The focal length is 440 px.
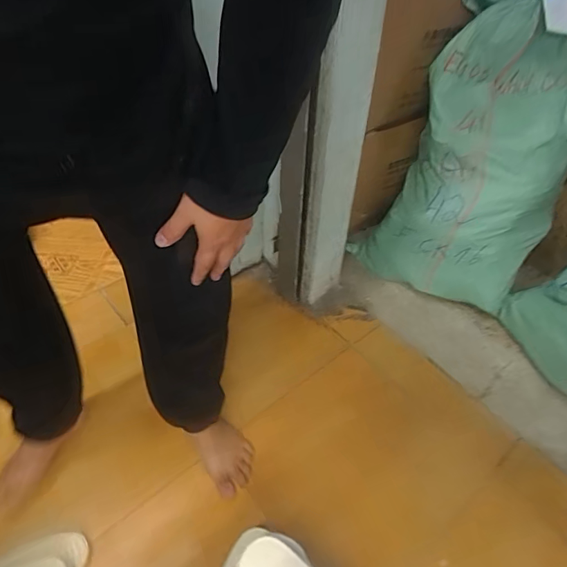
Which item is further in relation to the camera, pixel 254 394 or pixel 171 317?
pixel 254 394

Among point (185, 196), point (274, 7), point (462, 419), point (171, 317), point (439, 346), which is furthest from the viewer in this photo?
point (439, 346)

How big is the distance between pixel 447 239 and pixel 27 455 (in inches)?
37.47

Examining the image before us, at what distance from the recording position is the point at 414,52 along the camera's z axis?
0.92 meters

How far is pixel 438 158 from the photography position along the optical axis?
101.8cm

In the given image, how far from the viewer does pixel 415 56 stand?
92.7 cm

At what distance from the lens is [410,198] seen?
1.10 meters

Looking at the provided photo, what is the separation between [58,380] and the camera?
2.650 feet

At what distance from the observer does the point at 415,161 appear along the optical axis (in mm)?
1106

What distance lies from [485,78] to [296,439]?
2.746 feet

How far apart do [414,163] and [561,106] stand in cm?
33.6

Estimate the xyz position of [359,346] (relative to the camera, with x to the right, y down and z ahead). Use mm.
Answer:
(185, 152, 1066)

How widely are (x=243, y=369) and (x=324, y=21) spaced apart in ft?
2.64

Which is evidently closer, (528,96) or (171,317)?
(171,317)

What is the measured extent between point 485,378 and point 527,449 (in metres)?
0.17

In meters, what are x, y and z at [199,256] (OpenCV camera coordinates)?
(-0.098, -0.032, 0.517)

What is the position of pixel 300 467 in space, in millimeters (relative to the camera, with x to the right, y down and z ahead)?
(33, 354, 865)

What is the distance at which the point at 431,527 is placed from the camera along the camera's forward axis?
800mm

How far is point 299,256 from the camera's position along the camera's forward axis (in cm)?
103.4

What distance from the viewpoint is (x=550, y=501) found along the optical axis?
86.7 centimetres

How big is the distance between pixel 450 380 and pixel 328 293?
1.205 ft

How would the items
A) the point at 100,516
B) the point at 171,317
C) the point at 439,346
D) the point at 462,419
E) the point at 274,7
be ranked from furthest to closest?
the point at 439,346 → the point at 462,419 → the point at 100,516 → the point at 171,317 → the point at 274,7

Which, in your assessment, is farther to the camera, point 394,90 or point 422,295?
point 422,295
